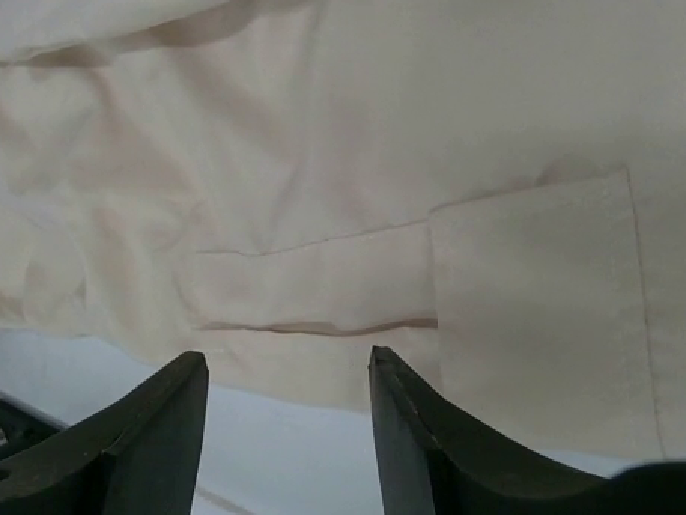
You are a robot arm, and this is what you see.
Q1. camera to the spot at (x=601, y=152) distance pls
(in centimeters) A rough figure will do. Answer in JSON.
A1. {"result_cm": 19}

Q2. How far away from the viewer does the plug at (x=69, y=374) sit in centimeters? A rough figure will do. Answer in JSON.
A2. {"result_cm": null}

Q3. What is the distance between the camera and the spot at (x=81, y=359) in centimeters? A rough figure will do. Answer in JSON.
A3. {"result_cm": 43}

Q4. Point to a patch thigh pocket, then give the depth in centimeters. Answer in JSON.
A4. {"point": [539, 310], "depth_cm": 21}

